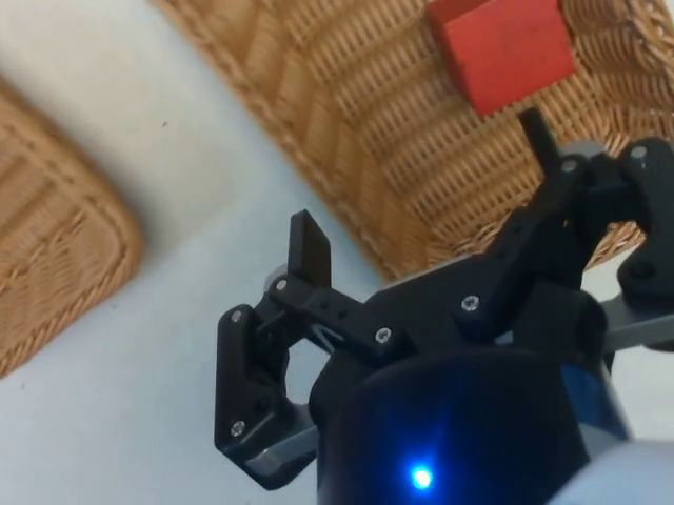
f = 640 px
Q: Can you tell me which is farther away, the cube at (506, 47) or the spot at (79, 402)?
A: spot at (79, 402)
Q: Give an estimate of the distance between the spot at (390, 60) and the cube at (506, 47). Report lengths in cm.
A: 7.5
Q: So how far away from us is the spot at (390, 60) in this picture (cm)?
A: 35.3
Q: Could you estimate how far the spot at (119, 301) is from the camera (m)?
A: 0.453
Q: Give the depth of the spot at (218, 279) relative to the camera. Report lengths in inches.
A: 17.5
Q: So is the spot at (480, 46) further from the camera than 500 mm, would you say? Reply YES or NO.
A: NO
